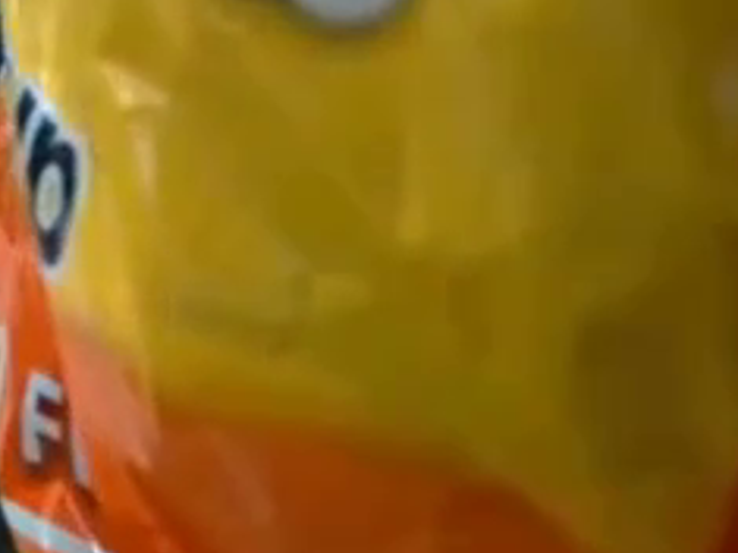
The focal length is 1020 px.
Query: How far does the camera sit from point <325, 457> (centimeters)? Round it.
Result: approximately 6 cm
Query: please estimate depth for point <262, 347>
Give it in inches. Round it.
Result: approximately 2 in
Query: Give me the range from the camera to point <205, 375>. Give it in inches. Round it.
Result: approximately 2 in
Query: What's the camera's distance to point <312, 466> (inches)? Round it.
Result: approximately 2 in
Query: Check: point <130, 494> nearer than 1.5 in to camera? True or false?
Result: false
